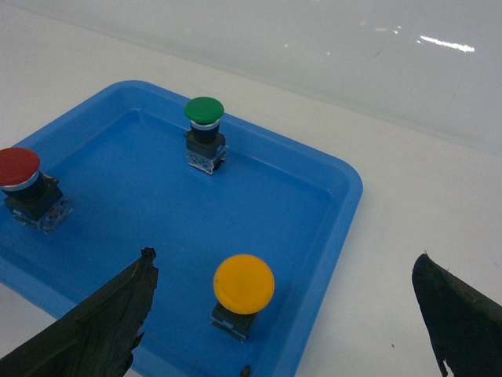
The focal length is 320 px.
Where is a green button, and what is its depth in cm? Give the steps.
Pixel: (202, 110)
Edge pixels: (184, 110), (223, 110)
Span in pixels = 223 - 184 = 39 px
True span ≈ 3.6 cm
Distance from the camera = focal length × true span / span in pixels = 320 × 3.6 / 39 = 29.5 cm
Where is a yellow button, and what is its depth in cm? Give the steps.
Pixel: (245, 284)
Edge pixels: (213, 284), (274, 284)
Span in pixels = 274 - 213 = 61 px
True span ≈ 3.7 cm
Distance from the camera = focal length × true span / span in pixels = 320 × 3.7 / 61 = 19.4 cm
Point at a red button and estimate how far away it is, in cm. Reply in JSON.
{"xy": [20, 162], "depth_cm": 23.7}
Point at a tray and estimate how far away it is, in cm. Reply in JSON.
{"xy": [279, 202], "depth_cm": 32.9}
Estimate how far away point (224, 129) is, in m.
0.36
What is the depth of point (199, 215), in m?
0.31
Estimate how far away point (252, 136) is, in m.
0.35
